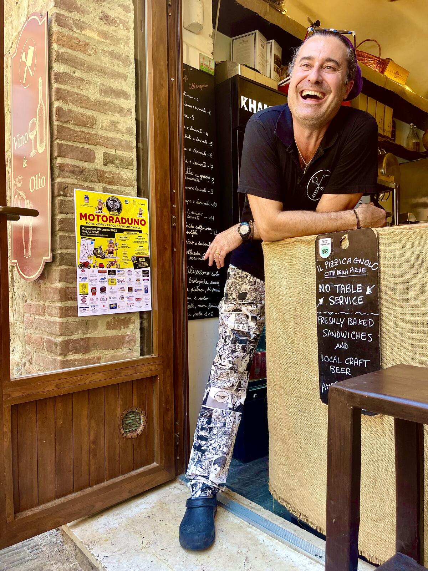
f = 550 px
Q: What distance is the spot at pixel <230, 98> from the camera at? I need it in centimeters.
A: 218.1 centimeters
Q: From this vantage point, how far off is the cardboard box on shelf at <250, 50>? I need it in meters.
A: 2.496 meters
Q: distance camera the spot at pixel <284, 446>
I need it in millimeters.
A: 1634 millimeters
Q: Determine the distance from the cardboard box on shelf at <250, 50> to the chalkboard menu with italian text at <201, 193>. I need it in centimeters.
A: 80.7 centimeters
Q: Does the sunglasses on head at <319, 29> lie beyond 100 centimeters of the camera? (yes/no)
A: yes
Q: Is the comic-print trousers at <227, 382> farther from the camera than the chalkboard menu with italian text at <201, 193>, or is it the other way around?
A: the chalkboard menu with italian text
